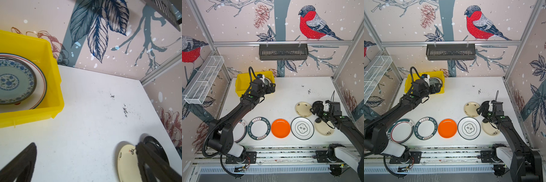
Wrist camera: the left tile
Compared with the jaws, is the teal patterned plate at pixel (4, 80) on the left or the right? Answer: I'd say left.
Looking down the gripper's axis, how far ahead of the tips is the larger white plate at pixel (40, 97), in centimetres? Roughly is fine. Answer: Looks like 21 cm.
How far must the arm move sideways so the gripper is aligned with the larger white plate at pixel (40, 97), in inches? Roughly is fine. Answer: I'd say 5 in left.
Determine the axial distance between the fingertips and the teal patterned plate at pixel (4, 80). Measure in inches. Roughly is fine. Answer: 8 in forward.
